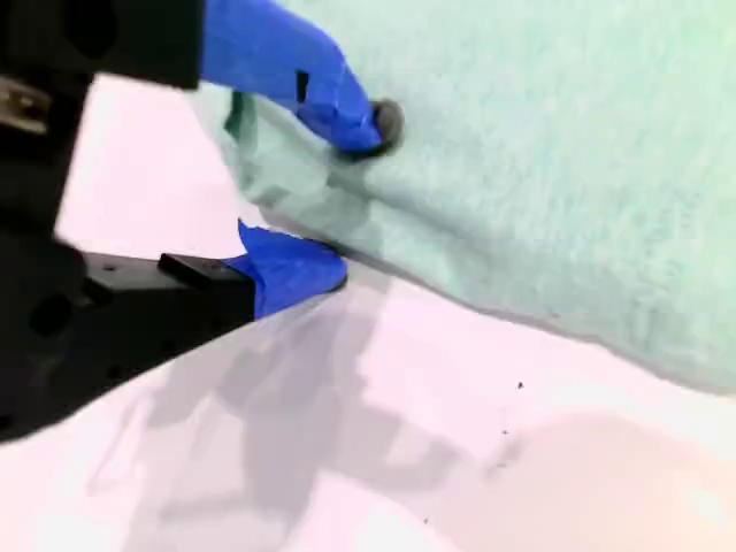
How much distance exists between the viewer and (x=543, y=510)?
0.332 feet

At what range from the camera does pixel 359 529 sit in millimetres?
115

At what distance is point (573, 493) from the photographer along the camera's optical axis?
10.0 centimetres

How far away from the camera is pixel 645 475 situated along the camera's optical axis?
96 mm

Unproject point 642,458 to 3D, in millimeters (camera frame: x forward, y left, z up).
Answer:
(98, -48, -41)

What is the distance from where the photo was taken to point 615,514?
0.315 ft

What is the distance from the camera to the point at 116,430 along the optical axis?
16.0 centimetres

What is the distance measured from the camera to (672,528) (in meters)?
0.092

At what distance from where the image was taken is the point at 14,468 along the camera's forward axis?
0.174 m

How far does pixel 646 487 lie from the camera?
9.6cm
